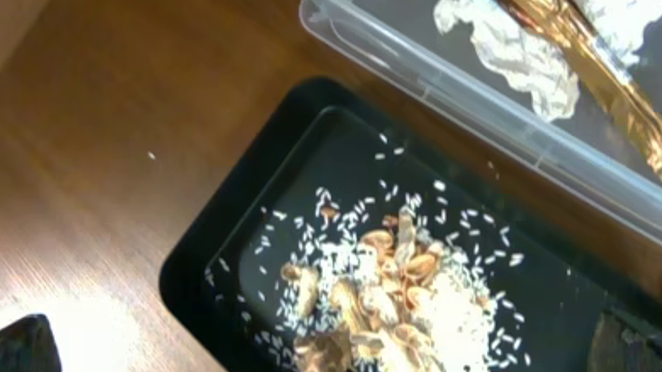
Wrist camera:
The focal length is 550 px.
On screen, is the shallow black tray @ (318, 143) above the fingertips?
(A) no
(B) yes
B
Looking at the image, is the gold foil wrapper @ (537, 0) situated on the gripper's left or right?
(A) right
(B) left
A
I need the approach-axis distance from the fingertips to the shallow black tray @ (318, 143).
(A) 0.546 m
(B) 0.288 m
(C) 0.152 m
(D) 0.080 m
B
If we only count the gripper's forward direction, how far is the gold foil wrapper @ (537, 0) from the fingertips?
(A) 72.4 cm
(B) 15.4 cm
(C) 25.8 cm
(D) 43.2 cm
C
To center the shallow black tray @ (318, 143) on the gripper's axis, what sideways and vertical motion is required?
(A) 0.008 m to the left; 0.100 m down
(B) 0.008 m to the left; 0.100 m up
A
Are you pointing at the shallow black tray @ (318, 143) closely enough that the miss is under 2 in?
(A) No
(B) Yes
A
